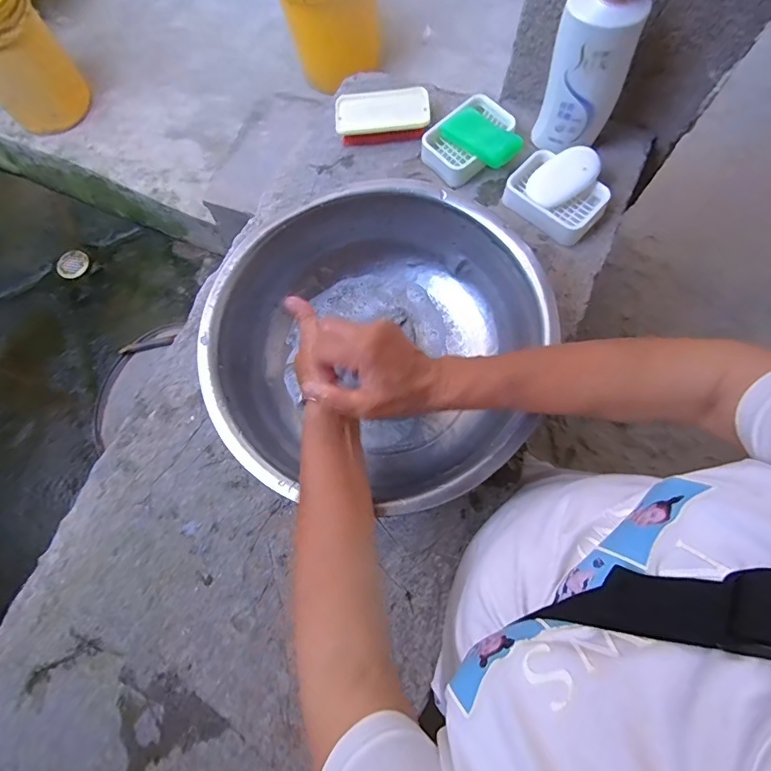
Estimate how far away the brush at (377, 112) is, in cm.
62.9
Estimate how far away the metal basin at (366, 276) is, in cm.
50.5
